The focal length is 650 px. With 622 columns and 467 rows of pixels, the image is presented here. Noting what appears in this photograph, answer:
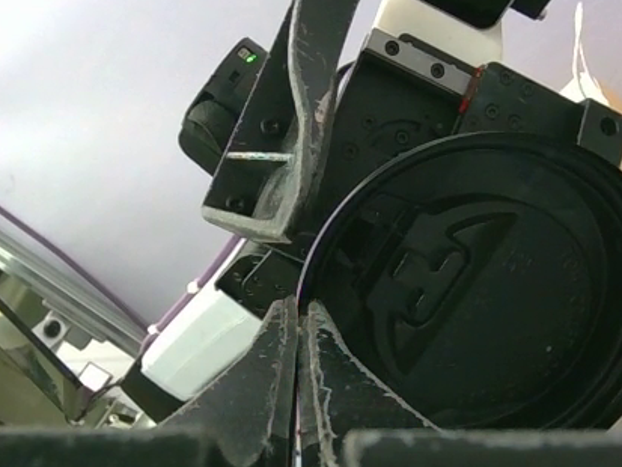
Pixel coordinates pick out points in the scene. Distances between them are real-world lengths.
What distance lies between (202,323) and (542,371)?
315 mm

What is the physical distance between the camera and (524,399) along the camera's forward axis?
0.167 meters

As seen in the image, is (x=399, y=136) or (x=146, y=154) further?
(x=146, y=154)

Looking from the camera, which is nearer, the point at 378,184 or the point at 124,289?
the point at 378,184

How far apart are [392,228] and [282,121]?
9.0cm

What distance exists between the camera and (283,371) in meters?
0.098

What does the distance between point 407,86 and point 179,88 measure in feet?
1.869

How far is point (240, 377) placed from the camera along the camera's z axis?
0.313ft

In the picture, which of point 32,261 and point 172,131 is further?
point 32,261

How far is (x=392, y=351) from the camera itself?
0.161 meters

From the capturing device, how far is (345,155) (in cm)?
24.7

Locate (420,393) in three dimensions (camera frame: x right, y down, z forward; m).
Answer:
(0.028, 0.040, 0.164)

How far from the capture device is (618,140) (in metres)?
0.248

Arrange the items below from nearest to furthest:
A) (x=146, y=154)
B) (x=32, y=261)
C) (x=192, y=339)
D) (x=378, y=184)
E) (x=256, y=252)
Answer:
(x=378, y=184), (x=256, y=252), (x=192, y=339), (x=146, y=154), (x=32, y=261)

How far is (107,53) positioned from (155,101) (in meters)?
0.079

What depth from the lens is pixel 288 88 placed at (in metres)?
0.232

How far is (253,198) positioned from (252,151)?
0.018 metres

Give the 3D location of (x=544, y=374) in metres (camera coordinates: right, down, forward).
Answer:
(0.059, 0.036, 0.165)

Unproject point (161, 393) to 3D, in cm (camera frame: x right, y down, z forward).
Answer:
(-12.2, 13.1, 52.8)

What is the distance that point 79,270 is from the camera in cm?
89.9

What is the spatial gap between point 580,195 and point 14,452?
143 mm

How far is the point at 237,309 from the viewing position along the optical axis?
423 millimetres

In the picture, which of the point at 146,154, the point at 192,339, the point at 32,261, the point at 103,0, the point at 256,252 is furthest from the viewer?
the point at 32,261
